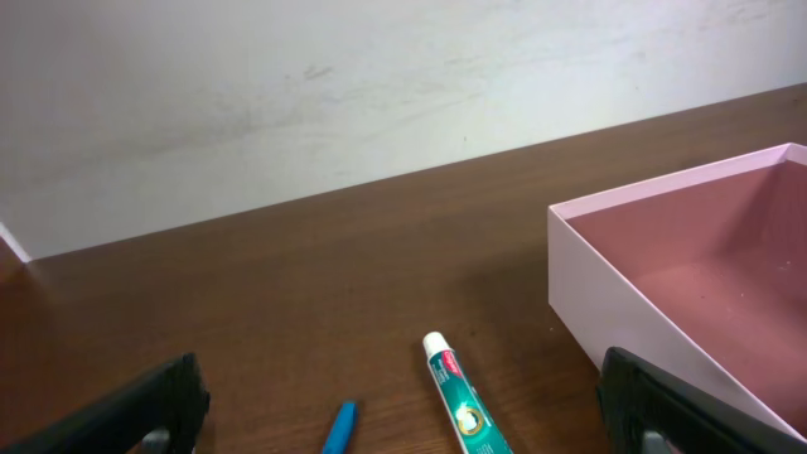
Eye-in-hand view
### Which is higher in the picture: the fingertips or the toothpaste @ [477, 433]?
the fingertips

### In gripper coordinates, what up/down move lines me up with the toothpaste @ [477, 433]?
down by 13.7 centimeters

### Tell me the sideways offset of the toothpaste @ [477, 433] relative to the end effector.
right by 4.2 centimeters

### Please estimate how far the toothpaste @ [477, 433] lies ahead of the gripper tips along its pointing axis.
8.8 centimeters

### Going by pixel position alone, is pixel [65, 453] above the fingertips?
no

